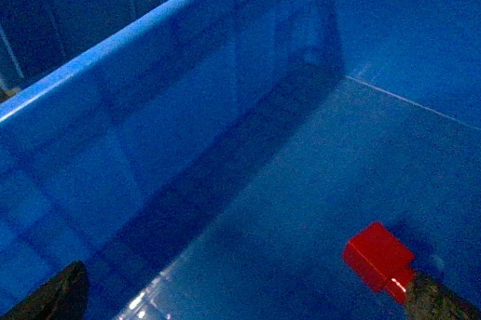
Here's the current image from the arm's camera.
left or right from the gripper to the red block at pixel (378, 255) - Right
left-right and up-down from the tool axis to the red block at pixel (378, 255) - Right by 11.4 centimeters / down by 12.1 centimeters
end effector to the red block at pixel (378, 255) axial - 13.3 centimeters
